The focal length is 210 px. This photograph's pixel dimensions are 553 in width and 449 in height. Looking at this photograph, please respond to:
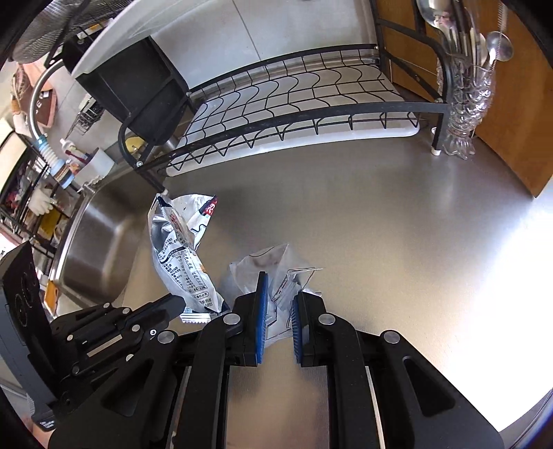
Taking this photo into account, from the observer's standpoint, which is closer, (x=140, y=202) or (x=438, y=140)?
(x=438, y=140)

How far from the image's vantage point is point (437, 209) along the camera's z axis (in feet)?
0.54

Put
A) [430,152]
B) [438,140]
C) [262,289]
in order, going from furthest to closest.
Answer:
1. [430,152]
2. [438,140]
3. [262,289]

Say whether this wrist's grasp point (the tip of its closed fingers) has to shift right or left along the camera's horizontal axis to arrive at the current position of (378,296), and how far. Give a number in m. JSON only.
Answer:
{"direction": "right", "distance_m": 0.082}

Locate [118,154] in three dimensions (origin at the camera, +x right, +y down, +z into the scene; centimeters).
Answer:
(-52.8, -24.2, 53.6)

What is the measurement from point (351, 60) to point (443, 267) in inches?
14.70

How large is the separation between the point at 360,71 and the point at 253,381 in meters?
0.44

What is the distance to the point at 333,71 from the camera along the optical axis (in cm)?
28.1

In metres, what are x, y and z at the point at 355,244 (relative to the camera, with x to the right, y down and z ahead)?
(0.070, 0.016, 0.178)

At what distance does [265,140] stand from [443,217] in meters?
0.21

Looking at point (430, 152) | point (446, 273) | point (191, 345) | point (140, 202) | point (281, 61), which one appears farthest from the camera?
point (140, 202)

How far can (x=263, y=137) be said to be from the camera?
22.6 centimetres

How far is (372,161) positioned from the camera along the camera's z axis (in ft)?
0.70

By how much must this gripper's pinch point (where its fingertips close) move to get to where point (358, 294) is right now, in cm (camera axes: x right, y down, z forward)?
(6.6, 1.8, 2.8)

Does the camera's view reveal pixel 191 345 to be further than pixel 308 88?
No

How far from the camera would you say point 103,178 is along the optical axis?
537 millimetres

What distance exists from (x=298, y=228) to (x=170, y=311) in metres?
0.14

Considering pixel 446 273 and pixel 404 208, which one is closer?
pixel 446 273

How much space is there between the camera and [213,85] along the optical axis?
1.165ft

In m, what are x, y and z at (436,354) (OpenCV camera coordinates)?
(0.127, 0.101, 0.109)

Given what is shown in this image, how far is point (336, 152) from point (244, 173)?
118 millimetres

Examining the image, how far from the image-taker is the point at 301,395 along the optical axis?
12.9 cm

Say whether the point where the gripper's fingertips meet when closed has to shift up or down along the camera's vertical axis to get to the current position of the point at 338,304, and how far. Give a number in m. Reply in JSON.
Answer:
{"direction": "down", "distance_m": 0.026}

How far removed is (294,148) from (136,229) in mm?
684

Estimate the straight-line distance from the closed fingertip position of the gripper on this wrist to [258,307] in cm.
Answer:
3.9

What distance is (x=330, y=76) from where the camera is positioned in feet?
0.90

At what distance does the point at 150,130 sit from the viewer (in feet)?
0.92
